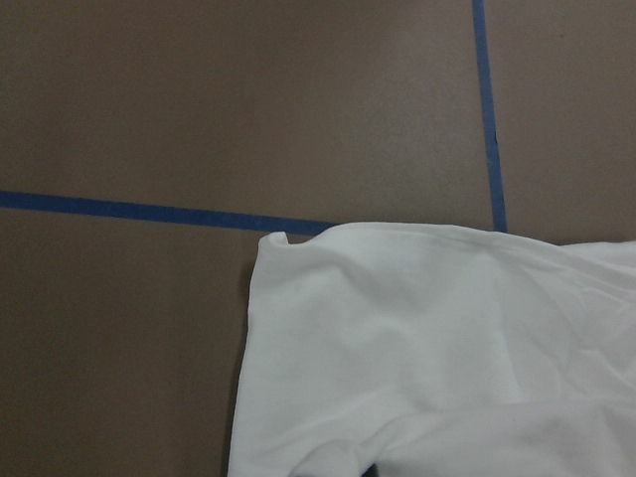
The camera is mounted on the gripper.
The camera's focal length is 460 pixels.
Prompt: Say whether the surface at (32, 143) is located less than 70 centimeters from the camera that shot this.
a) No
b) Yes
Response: b)

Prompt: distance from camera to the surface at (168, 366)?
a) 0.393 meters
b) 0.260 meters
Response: b)

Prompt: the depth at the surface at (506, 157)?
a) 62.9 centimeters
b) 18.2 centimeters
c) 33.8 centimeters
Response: c)

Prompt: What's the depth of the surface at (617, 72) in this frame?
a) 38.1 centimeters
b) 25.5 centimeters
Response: a)

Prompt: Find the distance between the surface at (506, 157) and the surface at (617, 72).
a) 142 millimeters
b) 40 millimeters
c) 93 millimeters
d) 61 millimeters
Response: a)

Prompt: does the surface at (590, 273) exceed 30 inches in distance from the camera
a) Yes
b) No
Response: b)

